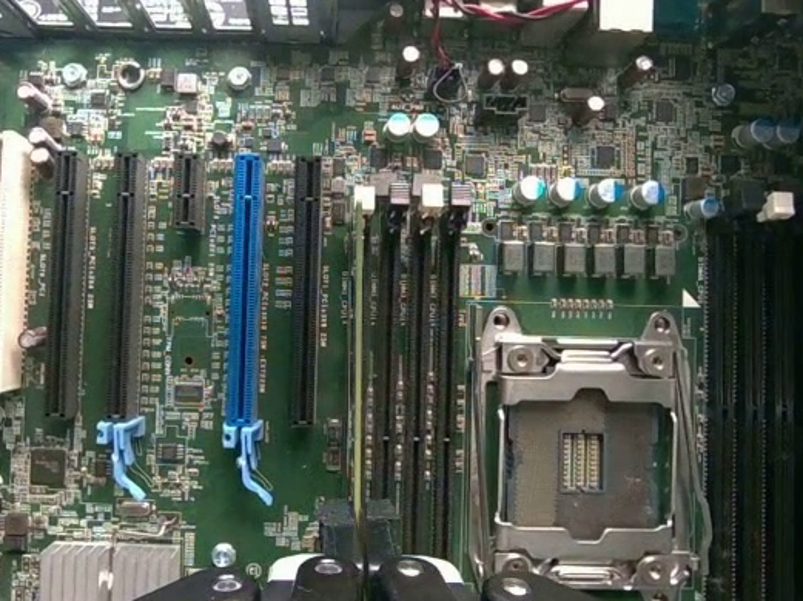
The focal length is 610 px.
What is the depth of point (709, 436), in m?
0.209
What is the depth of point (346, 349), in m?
0.212
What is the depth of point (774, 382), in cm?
20.8
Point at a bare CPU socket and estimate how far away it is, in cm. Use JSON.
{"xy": [578, 456], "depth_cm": 20.7}
